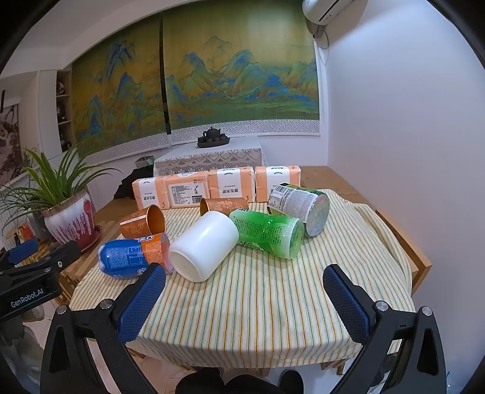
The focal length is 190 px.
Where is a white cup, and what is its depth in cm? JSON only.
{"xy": [204, 245], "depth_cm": 24.2}
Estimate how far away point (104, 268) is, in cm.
22.5
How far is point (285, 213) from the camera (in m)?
0.330
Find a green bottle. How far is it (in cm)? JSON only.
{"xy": [268, 232], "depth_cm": 27.4}
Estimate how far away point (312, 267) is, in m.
0.271
